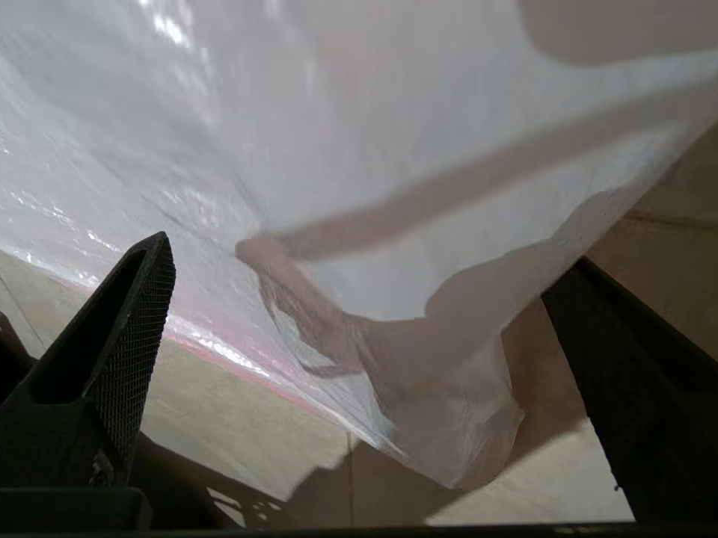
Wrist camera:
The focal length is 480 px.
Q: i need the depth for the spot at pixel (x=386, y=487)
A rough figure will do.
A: 35 cm
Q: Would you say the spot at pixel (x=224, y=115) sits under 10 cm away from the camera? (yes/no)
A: no
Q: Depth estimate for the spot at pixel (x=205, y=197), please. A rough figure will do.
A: 22 cm
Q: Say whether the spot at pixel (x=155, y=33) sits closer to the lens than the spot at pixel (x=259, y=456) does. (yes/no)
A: yes
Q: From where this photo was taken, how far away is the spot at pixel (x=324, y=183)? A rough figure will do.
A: 19 cm
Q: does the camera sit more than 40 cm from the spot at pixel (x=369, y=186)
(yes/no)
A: no
